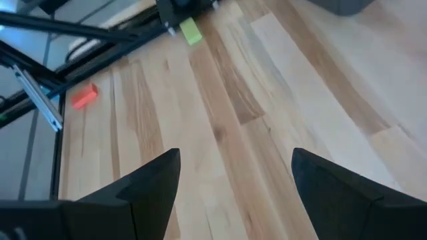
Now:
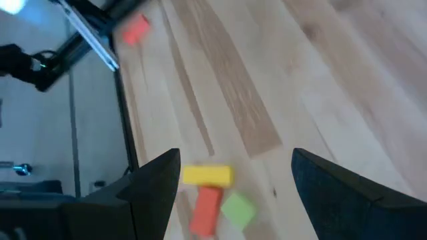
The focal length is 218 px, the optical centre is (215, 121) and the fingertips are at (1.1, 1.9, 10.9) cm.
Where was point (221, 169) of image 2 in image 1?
out of view
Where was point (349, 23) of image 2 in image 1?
[247, 134]
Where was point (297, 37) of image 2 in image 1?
[208, 137]
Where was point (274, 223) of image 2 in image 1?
out of view
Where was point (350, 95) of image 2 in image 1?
[238, 200]
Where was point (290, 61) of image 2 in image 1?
[199, 159]
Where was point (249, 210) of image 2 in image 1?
out of view
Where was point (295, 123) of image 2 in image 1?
[193, 219]
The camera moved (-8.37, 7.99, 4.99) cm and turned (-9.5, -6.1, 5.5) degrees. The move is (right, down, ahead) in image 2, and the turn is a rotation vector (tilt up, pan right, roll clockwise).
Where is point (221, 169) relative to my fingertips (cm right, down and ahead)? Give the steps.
Same point in image 1: out of view, so can't triangulate
Estimated depth ~ 28.1 cm
Right of the camera = (x - centre x) * depth / focal length = (221 - 215) * 28.1 / 218 = 0.8 cm
Down from the camera = (y - centre y) * depth / focal length = (169 - 121) * 28.1 / 218 = 6.2 cm
From the fingertips = (right, down, depth) - fingertips = (0.8, 6.2, 28.1) - (1.1, 1.9, 10.9) = (-0.3, 4.3, 17.2) cm
Between the fingers? no
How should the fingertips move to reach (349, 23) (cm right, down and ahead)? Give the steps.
Same point in image 1: (247, 134)
Lens distortion: small
Without the rotation = (247, 134) rotated by (9.5, 6.1, -5.5) degrees = (271, 93)
Disparity in x = 271 - 349 = -78 px
Pixels from centre = 271 - 215 = 56 px
Depth = (focal length * move right - pixels from centre * move ahead) / disparity = (218 * (-8.37) - 56 * 4.99) / (-78) = (-1824.66 - 279.44) / (-78) = -2104.1 / (-78) = 27.0 cm
Right of the camera ~ 16.9 cm
Down from the camera ~ -12.4 cm
From the fingertips = (right, down, depth) - fingertips = (16.9, -12.4, 27.0) - (1.1, 1.9, 10.9) = (15.8, -14.3, 16.1) cm
Between the fingers? no
